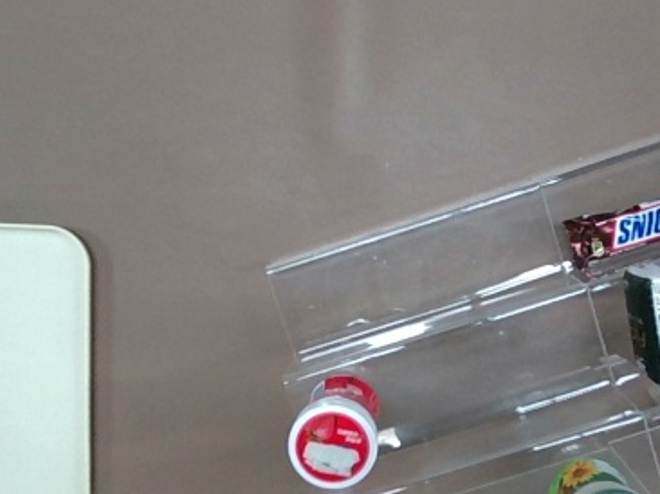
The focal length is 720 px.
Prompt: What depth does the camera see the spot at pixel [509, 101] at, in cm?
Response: Depth: 56.5 cm.

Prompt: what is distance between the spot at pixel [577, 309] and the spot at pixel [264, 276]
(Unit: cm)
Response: About 25.7 cm.

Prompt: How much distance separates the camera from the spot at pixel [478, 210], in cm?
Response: Its depth is about 56.7 cm.

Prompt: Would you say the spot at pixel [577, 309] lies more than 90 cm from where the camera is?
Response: No.

